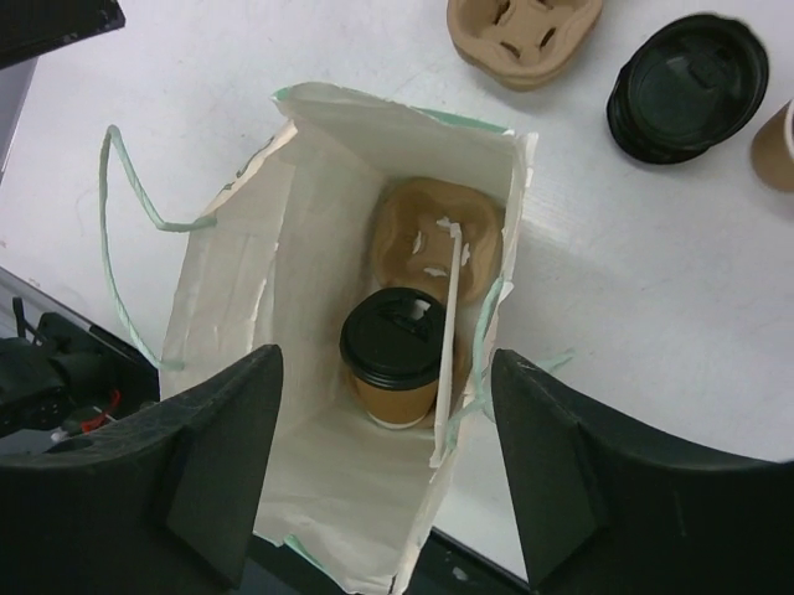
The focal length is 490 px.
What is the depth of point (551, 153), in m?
0.432
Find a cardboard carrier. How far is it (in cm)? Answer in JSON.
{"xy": [434, 223], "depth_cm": 45.9}
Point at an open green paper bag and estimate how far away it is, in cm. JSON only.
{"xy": [237, 285], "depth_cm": 26.1}
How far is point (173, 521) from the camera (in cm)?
7.5
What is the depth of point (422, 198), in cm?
43.2
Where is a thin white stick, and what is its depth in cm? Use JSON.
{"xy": [449, 299], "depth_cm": 38.5}
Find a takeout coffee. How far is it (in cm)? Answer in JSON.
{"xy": [395, 341], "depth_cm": 36.7}
